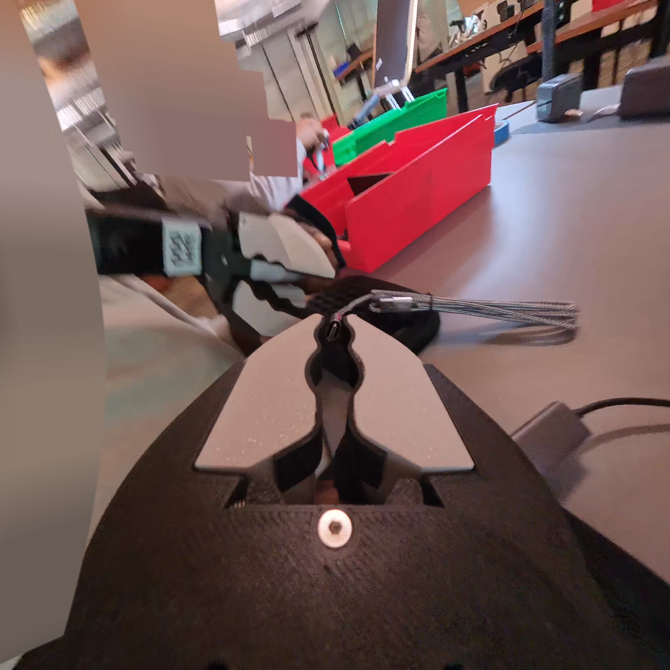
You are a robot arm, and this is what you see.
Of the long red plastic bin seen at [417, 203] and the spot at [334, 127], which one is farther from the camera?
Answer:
The spot at [334, 127].
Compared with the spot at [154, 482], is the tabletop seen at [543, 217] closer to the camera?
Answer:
No.
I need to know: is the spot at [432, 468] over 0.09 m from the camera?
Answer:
No.
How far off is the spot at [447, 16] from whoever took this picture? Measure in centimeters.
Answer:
400.1 cm.
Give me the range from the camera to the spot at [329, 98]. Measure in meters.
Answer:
4.905 m.
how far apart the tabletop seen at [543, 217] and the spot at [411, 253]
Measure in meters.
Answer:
0.155 m.
